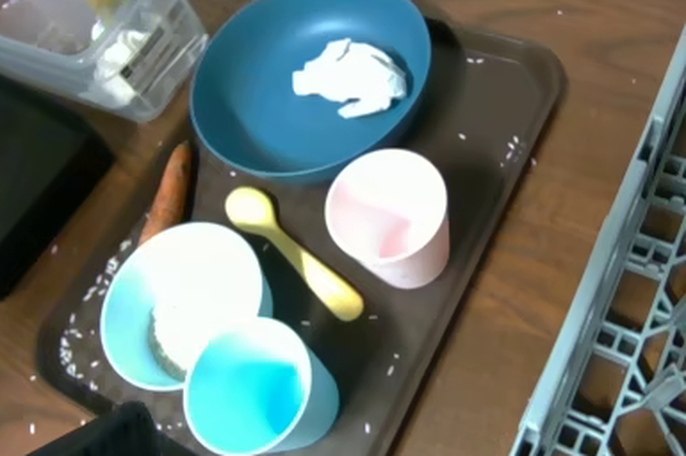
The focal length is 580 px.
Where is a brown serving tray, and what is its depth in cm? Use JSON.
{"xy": [494, 89], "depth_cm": 48.1}
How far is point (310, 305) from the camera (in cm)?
42.9
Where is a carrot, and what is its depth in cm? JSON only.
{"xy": [164, 214], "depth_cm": 46.5}
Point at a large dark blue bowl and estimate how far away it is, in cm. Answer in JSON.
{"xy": [280, 134], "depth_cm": 49.8}
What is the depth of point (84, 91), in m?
0.509
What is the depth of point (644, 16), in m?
0.489
